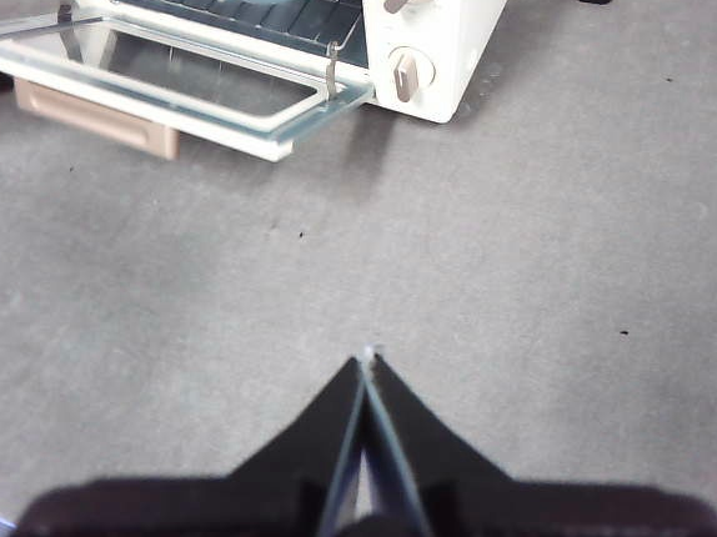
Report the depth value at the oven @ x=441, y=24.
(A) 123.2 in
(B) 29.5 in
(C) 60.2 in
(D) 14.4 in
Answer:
(D) 14.4 in
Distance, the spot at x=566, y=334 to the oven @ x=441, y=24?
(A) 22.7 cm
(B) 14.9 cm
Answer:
(A) 22.7 cm
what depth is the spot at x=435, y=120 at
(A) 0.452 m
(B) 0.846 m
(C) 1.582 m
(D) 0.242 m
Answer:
(A) 0.452 m
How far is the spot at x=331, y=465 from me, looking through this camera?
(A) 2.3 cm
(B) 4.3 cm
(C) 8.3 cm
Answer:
(C) 8.3 cm
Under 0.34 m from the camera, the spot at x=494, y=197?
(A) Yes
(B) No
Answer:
(B) No
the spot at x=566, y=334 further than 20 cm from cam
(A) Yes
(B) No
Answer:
(A) Yes
